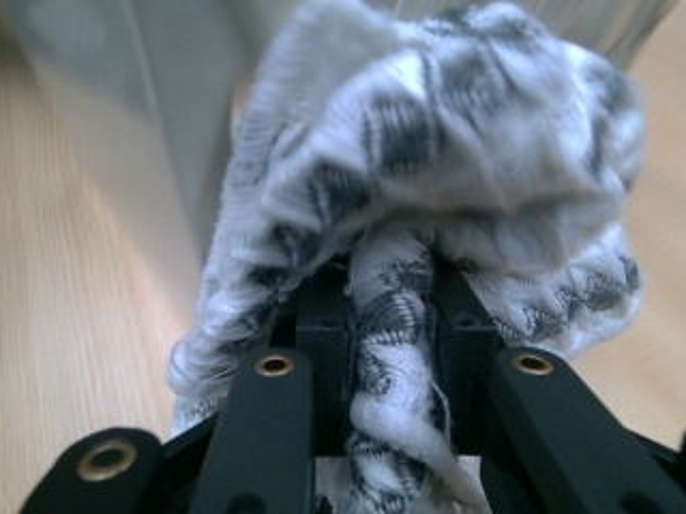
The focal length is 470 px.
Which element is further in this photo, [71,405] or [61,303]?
[61,303]

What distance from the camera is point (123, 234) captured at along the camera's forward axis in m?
0.197

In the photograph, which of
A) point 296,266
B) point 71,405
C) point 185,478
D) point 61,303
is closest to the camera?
point 185,478

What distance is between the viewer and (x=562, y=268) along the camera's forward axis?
0.089 meters

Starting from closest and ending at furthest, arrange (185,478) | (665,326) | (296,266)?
(185,478) < (296,266) < (665,326)

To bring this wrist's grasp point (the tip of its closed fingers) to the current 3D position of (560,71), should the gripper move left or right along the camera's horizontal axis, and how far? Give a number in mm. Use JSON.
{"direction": "right", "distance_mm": 26}

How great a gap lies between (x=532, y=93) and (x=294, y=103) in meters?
0.036

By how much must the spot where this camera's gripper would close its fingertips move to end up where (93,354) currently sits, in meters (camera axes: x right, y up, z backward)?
(-0.097, -0.026, -0.052)

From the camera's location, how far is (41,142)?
22.5 cm

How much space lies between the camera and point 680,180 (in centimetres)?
25.3

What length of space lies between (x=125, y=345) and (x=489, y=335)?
140 mm

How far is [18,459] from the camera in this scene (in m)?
0.141

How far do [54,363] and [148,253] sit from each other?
0.054 m

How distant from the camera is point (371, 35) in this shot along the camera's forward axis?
7.2 cm

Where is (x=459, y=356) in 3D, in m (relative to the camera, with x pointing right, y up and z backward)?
(0.019, -0.016, -0.075)

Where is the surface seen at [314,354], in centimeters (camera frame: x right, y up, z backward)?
(-0.5, -1.6, -7.5)

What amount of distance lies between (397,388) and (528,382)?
20 millimetres

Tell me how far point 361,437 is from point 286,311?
0.090ft

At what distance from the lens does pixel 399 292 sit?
8.4cm

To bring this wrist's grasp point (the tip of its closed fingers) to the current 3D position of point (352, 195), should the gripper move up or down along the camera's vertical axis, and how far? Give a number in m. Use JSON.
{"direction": "up", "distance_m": 0.018}

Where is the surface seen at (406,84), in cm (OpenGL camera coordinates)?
(0.9, 2.5, -6.8)

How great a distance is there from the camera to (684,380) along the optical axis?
0.593 feet

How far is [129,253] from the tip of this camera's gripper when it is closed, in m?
0.125

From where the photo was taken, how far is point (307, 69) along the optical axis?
73 mm

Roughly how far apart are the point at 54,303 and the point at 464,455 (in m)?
0.163

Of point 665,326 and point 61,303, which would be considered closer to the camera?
point 61,303

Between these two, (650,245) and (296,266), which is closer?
(296,266)
